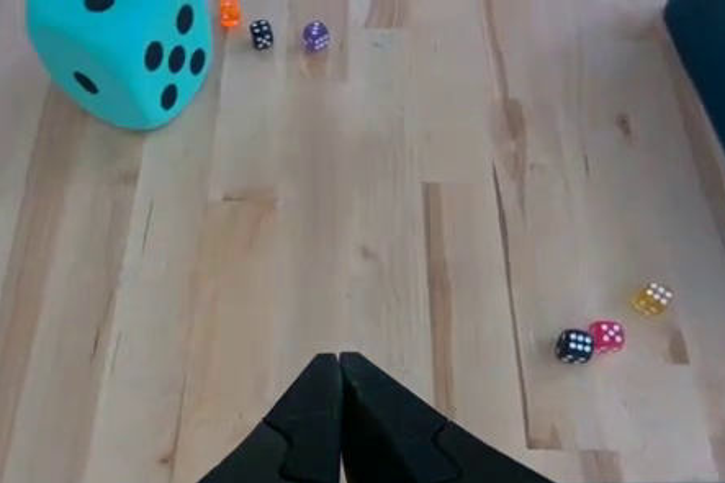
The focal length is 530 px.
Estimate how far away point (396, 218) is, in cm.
31.5
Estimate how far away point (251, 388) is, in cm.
28.2
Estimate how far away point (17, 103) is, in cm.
36.9
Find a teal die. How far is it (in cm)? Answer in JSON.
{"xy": [123, 49], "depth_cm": 28.5}
